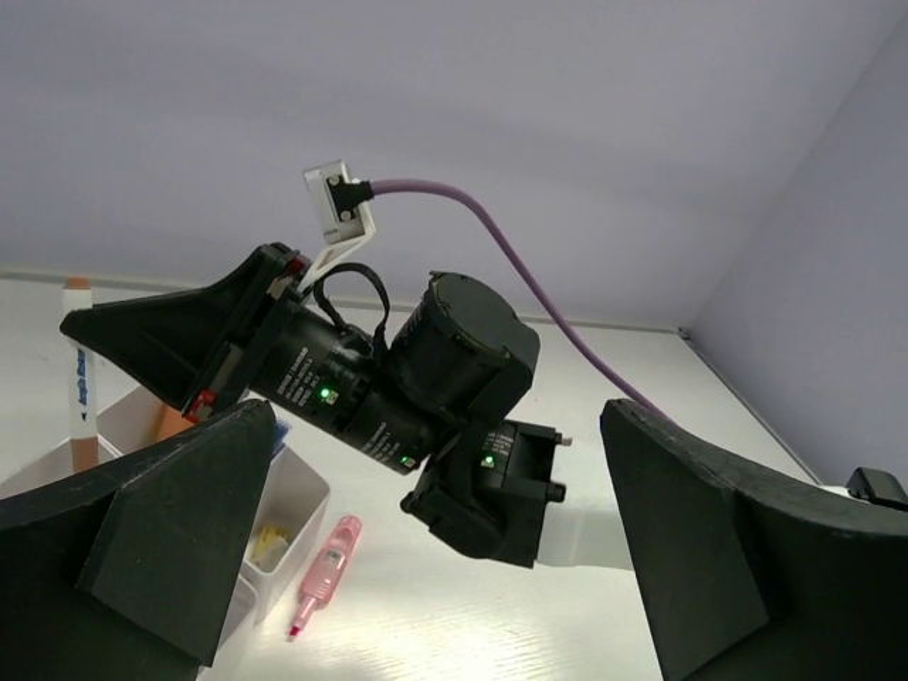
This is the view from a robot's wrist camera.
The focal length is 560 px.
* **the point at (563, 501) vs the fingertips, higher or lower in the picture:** lower
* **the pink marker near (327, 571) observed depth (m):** 0.448
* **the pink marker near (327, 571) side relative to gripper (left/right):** left
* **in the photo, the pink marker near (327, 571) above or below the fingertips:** below
